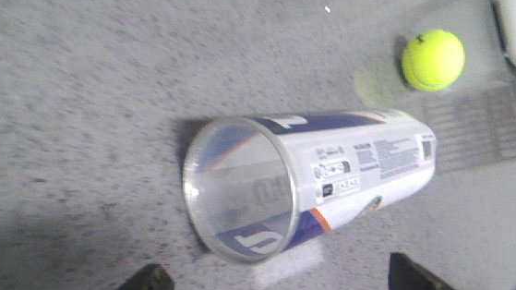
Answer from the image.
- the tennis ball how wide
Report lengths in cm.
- The tennis ball: about 6.4 centimetres.
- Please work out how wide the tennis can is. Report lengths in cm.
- Just about 6.4 centimetres.
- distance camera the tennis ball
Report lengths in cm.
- Close to 47.8 centimetres.
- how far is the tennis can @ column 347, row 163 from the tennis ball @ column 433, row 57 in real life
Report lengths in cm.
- 30.1 centimetres
